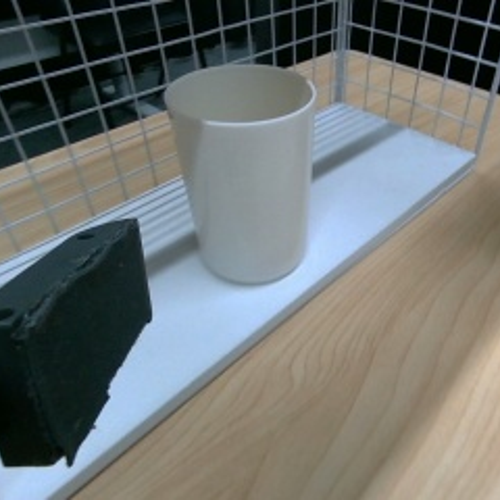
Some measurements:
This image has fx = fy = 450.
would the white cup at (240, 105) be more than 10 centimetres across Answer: no
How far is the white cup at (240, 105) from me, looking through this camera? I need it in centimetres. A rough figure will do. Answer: 25 centimetres
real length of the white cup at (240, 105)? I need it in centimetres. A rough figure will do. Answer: 12 centimetres
